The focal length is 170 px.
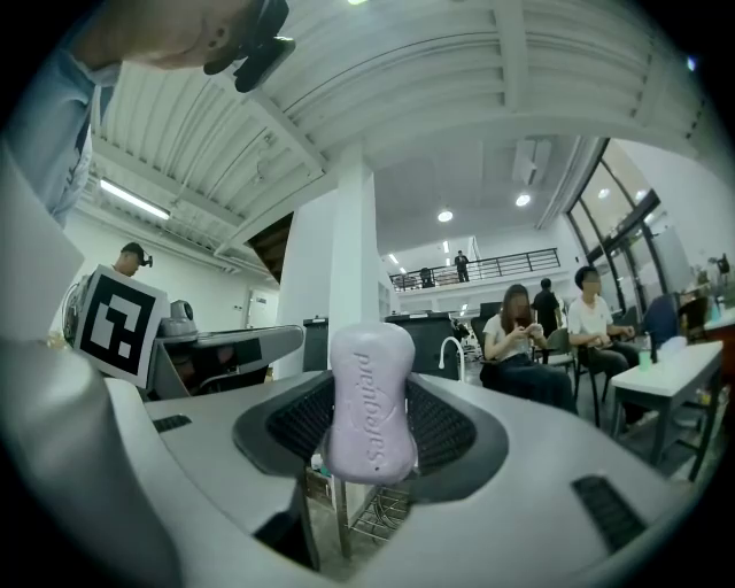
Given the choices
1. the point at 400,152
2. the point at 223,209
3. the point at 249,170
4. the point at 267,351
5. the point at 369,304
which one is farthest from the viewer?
the point at 223,209

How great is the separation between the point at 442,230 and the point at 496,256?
6.797 ft

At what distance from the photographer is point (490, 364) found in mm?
1068

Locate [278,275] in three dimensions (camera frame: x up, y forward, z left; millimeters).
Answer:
(312, 2958, 1593)

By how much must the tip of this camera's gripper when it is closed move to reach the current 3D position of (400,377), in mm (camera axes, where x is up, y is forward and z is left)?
(1, -8, -28)

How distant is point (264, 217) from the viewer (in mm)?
1975

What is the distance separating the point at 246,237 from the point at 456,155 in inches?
196.42

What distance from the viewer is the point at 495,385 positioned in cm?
102.1

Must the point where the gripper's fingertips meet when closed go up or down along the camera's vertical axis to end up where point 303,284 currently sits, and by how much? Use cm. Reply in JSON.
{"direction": "up", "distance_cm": 13.1}

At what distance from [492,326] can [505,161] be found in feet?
15.955

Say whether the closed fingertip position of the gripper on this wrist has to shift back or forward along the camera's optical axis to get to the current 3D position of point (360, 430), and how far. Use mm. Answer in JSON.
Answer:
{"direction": "back", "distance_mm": 20}

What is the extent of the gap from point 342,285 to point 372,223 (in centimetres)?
55.3

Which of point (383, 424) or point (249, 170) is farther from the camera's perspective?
point (249, 170)

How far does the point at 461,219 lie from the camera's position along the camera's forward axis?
17.857 ft

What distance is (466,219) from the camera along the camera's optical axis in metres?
5.346

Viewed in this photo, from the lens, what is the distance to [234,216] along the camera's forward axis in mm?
2144

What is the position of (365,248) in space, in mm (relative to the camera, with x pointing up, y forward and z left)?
(263, 1028, 2)

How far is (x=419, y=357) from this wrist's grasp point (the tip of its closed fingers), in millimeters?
1176

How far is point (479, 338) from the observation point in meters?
1.347

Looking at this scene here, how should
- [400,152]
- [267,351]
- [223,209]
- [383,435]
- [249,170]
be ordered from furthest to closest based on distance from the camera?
[223,209]
[249,170]
[400,152]
[267,351]
[383,435]

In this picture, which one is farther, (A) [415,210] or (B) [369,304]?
(A) [415,210]

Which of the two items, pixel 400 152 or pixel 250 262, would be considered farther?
pixel 250 262

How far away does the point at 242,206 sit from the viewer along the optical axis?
2.018 m

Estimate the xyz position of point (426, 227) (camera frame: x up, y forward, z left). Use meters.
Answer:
(2.355, 5.960, -2.214)

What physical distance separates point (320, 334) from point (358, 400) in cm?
139.0

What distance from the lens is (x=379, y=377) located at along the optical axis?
3.79 inches

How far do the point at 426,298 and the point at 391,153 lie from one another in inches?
191.54
